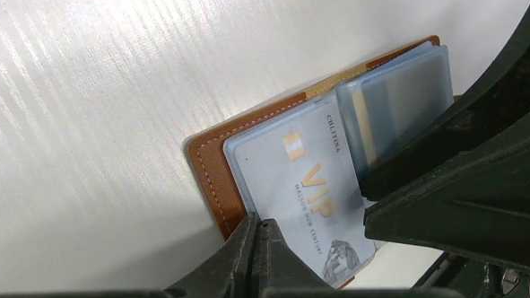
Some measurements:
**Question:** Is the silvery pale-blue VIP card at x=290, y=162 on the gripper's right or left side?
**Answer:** right

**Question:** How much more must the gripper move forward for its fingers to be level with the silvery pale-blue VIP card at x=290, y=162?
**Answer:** 2.4 cm

